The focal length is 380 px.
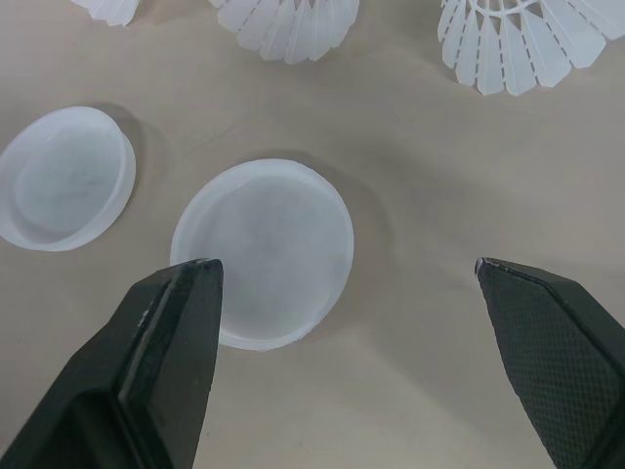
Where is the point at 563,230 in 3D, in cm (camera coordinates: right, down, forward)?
(7.0, -0.2, 10.6)

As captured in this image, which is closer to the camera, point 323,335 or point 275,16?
point 323,335

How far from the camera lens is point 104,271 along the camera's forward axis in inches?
5.31

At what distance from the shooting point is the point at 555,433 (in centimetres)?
6.8

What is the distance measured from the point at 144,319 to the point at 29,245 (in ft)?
0.37

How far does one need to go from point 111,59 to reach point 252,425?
16.7 centimetres

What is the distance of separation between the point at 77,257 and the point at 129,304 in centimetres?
8.9

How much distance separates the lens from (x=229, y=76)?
0.15 meters

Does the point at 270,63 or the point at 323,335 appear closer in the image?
the point at 323,335

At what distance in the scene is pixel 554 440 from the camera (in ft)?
0.23

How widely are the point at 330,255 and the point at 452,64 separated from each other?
0.08 meters

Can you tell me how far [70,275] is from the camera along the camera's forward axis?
0.451 feet

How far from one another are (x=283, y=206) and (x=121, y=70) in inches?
4.32

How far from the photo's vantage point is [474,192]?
0.12 metres

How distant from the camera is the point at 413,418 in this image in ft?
0.31

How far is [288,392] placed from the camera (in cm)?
10.3

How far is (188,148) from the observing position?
146 millimetres

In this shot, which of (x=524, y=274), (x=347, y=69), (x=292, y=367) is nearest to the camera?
(x=524, y=274)

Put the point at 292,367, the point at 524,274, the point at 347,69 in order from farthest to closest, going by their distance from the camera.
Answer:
the point at 347,69 → the point at 292,367 → the point at 524,274

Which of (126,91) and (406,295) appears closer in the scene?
(406,295)

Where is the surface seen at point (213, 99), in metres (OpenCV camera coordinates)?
(-0.040, -0.054, 0.151)

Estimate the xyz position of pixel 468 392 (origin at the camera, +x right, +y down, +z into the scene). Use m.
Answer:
(0.037, 0.037, 0.091)

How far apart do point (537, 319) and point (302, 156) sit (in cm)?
8.8
